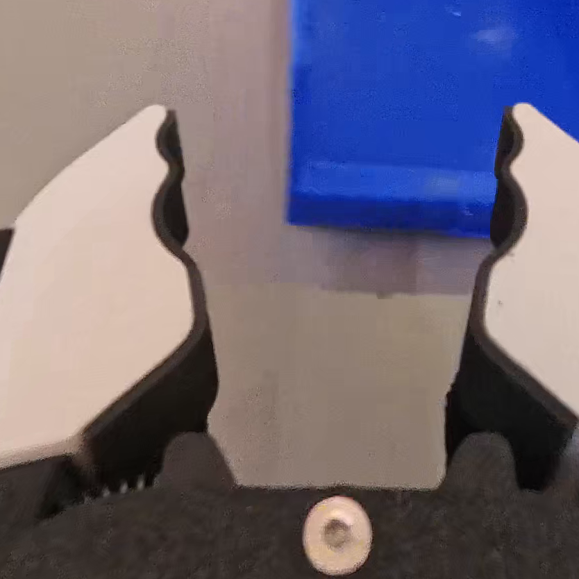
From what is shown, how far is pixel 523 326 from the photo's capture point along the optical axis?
7.3cm

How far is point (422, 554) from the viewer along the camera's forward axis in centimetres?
5.4

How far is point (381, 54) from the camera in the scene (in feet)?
0.88

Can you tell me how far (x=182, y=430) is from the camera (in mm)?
82

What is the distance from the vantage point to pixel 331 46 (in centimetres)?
26.8

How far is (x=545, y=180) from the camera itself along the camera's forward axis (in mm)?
92

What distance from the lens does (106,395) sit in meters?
0.07

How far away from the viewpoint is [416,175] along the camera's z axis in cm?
19.1

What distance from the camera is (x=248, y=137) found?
0.809 feet
